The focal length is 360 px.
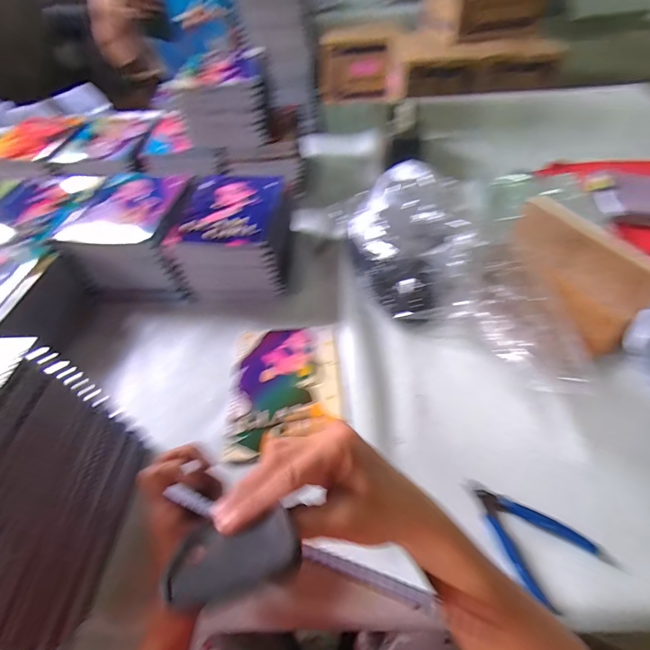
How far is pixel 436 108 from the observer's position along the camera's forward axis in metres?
1.05

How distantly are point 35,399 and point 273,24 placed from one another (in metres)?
0.87

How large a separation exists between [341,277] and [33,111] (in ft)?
3.32

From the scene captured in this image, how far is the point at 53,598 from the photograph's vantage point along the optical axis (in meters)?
0.31

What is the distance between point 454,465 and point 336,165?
738 mm

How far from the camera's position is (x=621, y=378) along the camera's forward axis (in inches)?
17.38

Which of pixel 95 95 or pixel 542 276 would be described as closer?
pixel 542 276

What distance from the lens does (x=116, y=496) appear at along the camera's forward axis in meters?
0.38

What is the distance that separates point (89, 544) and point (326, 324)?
37.5 cm

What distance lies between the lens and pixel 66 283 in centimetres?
53.2

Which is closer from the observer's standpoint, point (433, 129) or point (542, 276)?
point (542, 276)

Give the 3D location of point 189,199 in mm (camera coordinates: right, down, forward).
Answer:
(-227, -211, 610)

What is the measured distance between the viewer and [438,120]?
1.07m

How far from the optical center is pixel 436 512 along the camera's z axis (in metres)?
0.23

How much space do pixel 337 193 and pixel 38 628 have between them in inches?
33.01

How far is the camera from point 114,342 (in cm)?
58.1

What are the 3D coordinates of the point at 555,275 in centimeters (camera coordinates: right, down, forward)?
(32.1, -6.9, 50.6)

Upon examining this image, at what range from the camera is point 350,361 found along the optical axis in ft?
1.67

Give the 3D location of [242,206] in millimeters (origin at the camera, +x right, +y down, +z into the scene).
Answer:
(-131, -189, 578)

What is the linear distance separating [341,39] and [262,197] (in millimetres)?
1473

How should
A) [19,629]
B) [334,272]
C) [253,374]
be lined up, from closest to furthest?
[19,629]
[253,374]
[334,272]

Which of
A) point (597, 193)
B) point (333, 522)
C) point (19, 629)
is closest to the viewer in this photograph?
point (333, 522)

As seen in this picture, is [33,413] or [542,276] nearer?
[33,413]
